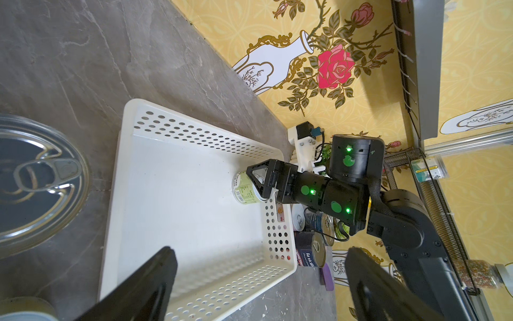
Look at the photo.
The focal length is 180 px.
(1) I need the distance between the fingertips and the white perforated basket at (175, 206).
1) 11.9 cm 2) 50.8 cm 3) 24.6 cm
Solution: 3)
